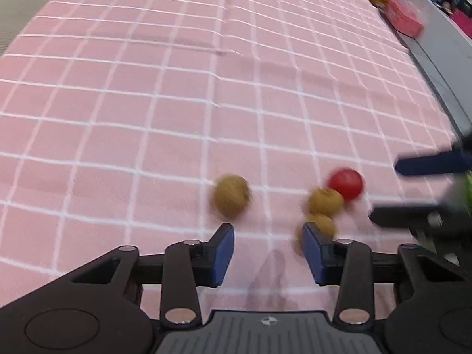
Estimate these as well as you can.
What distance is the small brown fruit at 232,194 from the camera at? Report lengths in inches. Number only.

7.2

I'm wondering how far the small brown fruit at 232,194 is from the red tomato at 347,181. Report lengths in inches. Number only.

3.6

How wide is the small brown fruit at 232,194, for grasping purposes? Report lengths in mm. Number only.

26

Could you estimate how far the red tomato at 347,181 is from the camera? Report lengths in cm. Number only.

22.2

